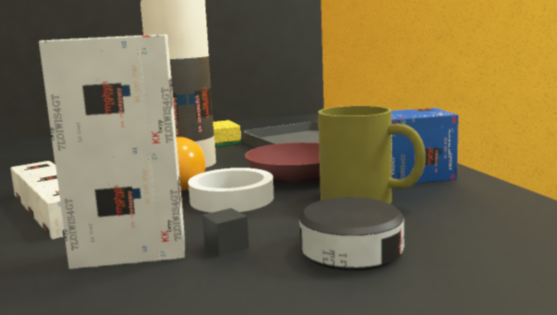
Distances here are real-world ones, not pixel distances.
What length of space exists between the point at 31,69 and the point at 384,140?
0.81 m

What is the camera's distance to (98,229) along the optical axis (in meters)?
0.43

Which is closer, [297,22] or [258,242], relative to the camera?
[258,242]

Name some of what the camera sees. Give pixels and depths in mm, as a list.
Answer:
- mug (362, 153): 536 mm
- block (225, 232): 452 mm
- box (114, 148): 422 mm

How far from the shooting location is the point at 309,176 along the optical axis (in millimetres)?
643

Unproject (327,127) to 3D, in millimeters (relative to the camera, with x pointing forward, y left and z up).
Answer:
(545, -50, 31)

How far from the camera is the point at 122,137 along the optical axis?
42.1 centimetres

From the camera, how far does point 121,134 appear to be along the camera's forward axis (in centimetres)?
42.1

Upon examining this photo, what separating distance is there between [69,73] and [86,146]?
0.191 feet

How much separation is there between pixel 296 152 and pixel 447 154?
204 millimetres

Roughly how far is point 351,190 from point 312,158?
19.0 centimetres

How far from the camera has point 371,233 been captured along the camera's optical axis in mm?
407

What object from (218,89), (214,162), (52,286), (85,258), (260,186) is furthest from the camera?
(218,89)

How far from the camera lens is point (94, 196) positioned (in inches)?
16.85

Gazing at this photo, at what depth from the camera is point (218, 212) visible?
47.5cm

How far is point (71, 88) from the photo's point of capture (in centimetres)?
40.7

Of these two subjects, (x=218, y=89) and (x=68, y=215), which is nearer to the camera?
(x=68, y=215)

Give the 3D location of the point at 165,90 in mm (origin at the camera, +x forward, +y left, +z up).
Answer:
(418, 89, 53)
